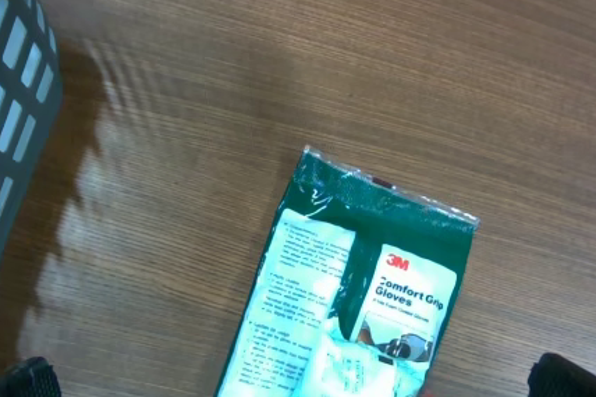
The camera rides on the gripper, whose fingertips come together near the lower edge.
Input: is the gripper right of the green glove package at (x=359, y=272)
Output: no
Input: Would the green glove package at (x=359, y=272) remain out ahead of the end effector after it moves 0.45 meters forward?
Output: no
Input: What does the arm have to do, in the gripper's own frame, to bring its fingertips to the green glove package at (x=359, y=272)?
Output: 0.043 meters to the right, 0.089 meters down, 0.184 meters forward
